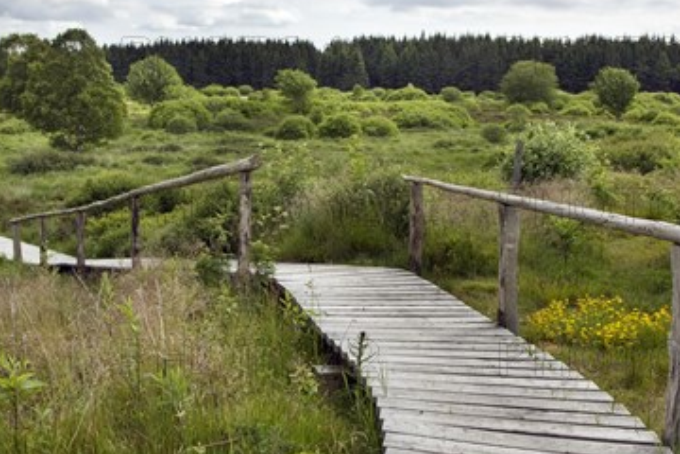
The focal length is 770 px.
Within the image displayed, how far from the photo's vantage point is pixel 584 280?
26.9 ft

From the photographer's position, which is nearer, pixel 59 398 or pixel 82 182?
pixel 59 398

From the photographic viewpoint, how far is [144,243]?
46.5ft

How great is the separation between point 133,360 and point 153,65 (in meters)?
71.7

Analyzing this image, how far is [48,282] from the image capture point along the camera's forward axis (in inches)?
343

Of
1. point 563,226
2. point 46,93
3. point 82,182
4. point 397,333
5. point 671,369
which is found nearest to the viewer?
point 671,369

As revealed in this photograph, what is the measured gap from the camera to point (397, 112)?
205 ft

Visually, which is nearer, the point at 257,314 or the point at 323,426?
the point at 323,426

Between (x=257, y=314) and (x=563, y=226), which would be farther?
(x=563, y=226)

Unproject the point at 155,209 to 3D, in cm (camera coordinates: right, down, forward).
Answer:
(-466, -45, 1943)

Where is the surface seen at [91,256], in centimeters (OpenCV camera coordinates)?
(-538, 63, 1653)

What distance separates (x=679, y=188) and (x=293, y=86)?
164 feet

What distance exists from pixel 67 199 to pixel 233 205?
11984mm

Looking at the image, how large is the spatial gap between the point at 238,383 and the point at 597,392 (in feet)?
6.85

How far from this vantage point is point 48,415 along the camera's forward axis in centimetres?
365

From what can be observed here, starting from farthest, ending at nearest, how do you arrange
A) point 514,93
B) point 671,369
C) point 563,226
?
point 514,93
point 563,226
point 671,369

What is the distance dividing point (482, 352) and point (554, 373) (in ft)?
1.83

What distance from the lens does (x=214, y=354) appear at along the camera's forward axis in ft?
15.1

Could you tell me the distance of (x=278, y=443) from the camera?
355cm

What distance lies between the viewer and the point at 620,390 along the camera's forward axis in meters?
5.23

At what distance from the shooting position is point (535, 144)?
15.9 meters

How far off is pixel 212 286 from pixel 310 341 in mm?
1632

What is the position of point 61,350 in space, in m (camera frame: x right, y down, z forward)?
(-1.77, 0.78, 4.81)
